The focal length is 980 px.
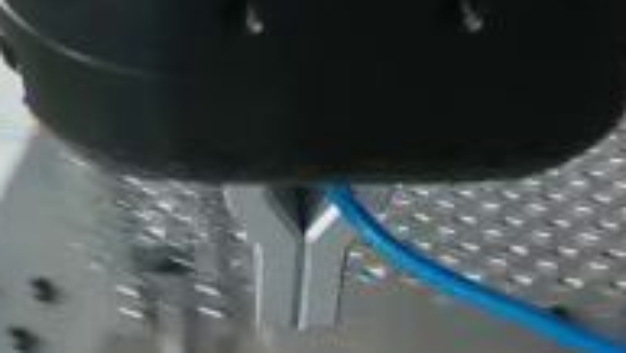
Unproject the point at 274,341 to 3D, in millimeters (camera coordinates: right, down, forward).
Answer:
(-15, 66, 388)

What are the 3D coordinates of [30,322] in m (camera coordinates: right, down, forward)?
(-0.116, 0.060, 0.396)

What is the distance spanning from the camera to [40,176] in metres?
0.484

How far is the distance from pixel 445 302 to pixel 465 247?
0.129 ft

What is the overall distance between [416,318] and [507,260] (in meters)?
0.056

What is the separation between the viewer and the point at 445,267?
0.413 metres

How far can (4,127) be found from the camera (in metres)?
1.784

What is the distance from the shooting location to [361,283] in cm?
41.9

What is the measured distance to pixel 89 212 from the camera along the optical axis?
460 millimetres

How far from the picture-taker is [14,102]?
5.741ft

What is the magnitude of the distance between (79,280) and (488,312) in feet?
0.565

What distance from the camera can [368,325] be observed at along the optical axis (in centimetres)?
39.7

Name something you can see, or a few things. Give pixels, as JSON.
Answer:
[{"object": "blue cable", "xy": [559, 335]}]

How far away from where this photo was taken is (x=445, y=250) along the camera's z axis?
17.16 inches

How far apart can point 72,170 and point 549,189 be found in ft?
0.758
